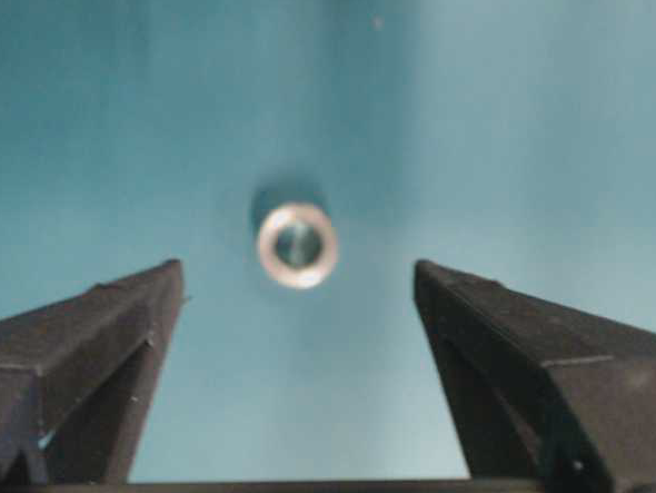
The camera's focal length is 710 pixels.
The actual distance between the spot at <316, 23> and the spot at <328, 119> is close to 28 mm.
The distance from the camera to the spot at <469, 415> is 128 mm.
The camera sees the spot at <72, 457> at a depth of 113 mm.
